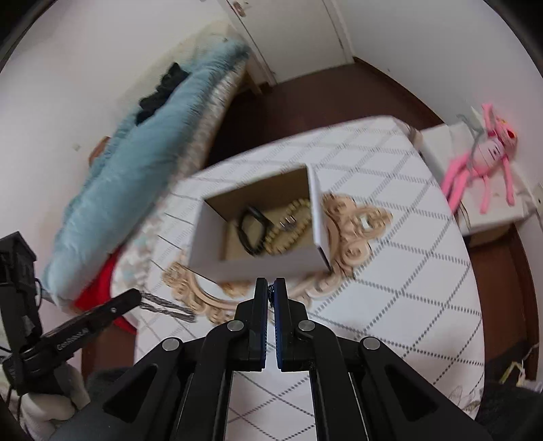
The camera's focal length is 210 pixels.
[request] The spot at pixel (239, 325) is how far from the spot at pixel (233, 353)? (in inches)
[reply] roughly 0.5 in
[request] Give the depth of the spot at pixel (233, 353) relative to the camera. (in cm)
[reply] Close to 6.5 cm.
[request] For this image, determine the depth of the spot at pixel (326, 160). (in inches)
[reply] The depth is 13.3 in.
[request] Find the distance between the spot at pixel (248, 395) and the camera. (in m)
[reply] Roughly 0.200 m.
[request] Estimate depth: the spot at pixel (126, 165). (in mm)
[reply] 443 mm or so.
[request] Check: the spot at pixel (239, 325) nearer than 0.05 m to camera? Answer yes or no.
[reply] no
